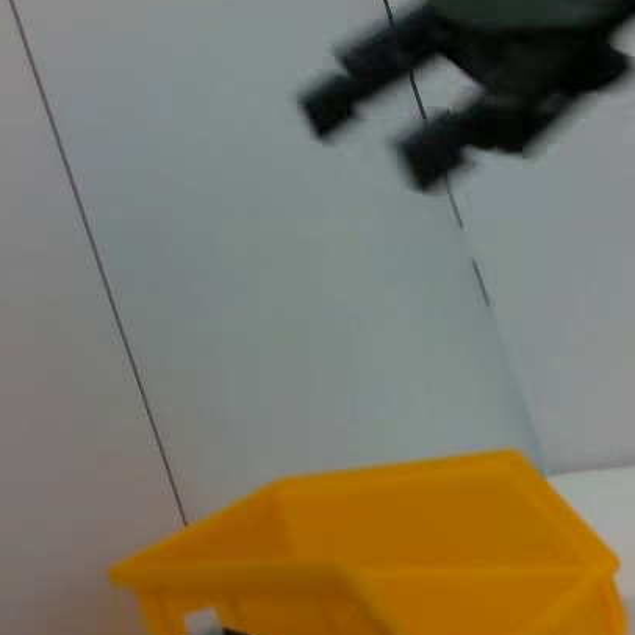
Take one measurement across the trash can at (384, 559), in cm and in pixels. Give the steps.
Physical span ~ 25.7 cm
Edges: (122, 559), (617, 559)
Apparent span = 617 - 122 = 495 px
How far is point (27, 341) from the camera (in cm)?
59.3
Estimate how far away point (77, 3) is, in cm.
68.1
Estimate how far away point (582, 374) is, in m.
0.854
